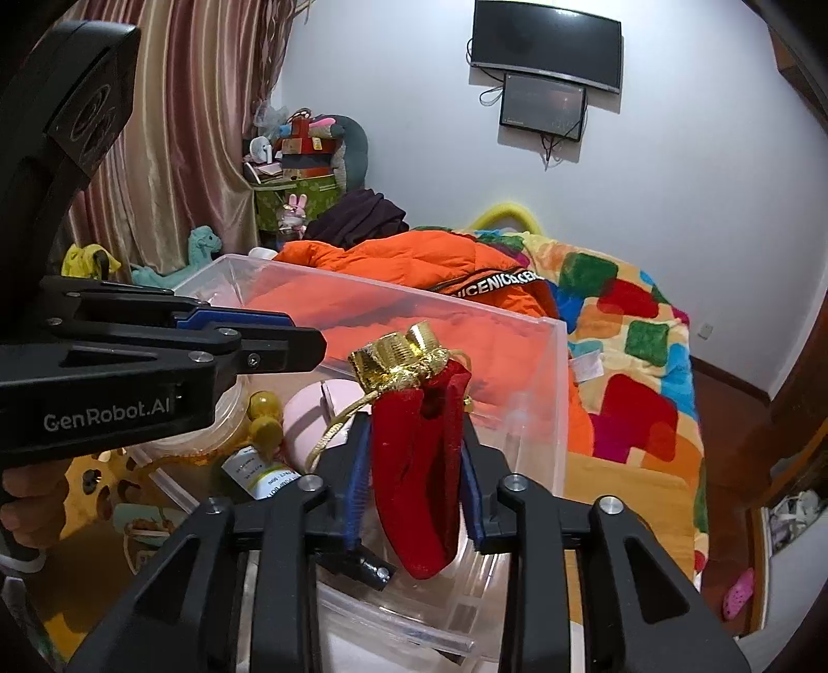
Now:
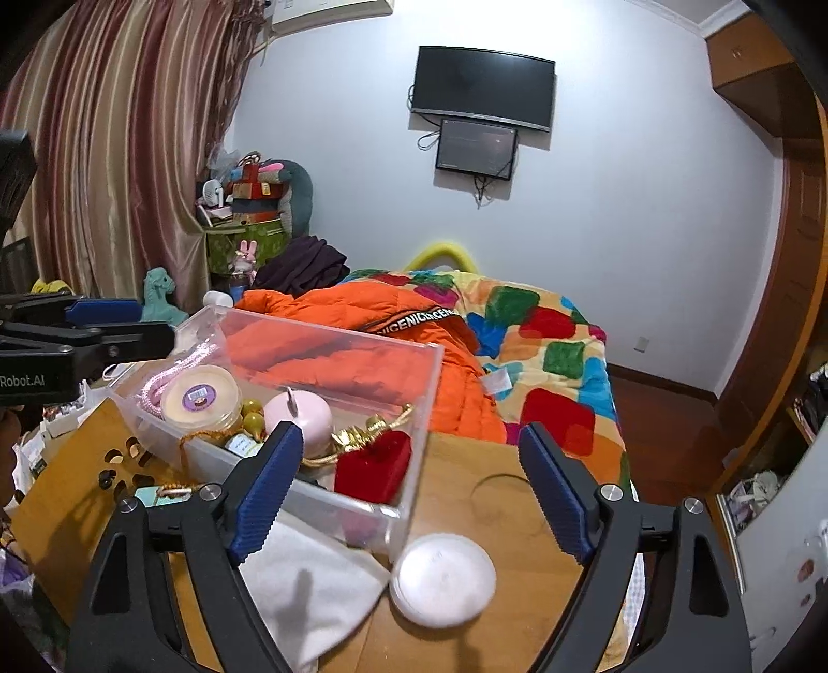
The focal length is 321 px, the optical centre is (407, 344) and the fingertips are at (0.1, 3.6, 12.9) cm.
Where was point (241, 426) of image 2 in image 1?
[246, 437]
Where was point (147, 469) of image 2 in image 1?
[135, 477]
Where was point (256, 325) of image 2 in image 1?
[297, 281]
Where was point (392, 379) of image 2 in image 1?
[473, 360]
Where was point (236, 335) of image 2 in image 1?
[269, 294]
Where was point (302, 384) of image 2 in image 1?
[348, 366]
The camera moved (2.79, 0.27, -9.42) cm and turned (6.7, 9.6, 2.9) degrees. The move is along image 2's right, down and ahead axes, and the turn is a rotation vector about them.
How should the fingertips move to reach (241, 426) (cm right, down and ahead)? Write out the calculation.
In image 1: (246, 437)
Lens distortion: noticeable, but triangulation still works here
With the camera's turn undone = (246, 437) rotated by (-6.7, -9.6, -2.9) degrees = (169, 503)
Parallax in y = 503 - 426 = 77 px
Pixels from centre = 503 - 344 = 159 px
Depth = (focal length * move down - pixels from centre * move ahead) / parallax = (321 * 0.27 - 159 * (-9.42)) / 77 = (86.67 - (-1497.78)) / 77 = 1584.45 / 77 = 20.6 cm
Right of the camera: about -12.1 cm
Down from the camera: about 6.0 cm
Offset = (right, down, depth) - fingertips = (-12.1, 6.0, 20.6) - (0.1, 3.6, 12.9) = (-12.2, 2.4, 7.7) cm
Would the fingertips close on that exact spot? no
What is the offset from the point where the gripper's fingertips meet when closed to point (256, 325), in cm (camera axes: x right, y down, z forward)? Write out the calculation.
In image 1: (297, 281)
Lens distortion: too large to triangulate
Depth by eye: about 29.5 cm
Right of the camera: about -15.1 cm
Down from the camera: about -1.9 cm
Offset = (right, down, depth) - fingertips = (-15.1, -1.9, 29.5) - (0.1, 3.6, 12.9) = (-15.2, -5.5, 16.6) cm
Would the fingertips close on that exact spot? no
